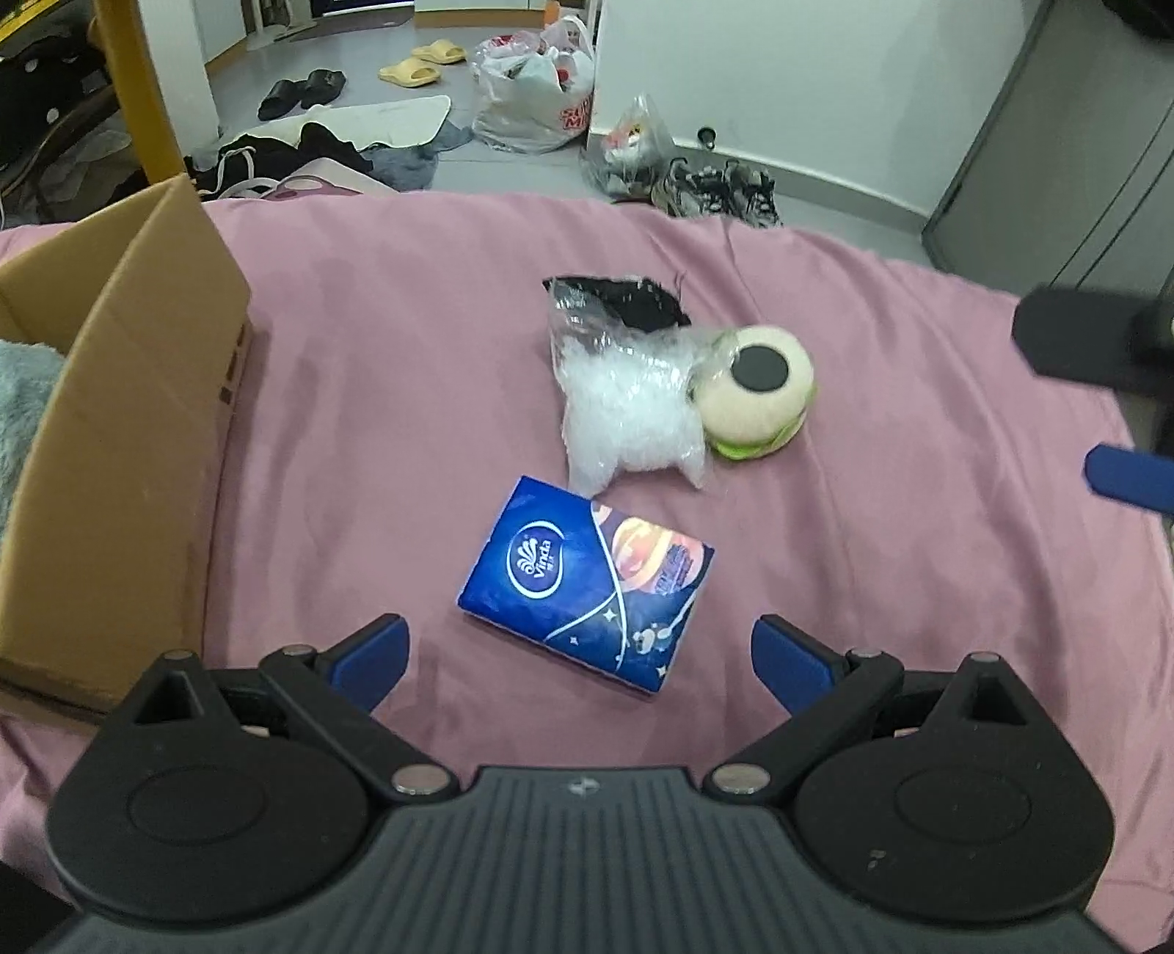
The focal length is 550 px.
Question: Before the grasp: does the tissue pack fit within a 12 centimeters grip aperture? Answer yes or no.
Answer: Yes

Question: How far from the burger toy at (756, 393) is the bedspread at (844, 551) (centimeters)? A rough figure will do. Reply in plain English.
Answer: It comes to 7 centimeters.

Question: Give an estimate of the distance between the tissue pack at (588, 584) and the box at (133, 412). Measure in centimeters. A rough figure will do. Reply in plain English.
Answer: ~16 centimeters

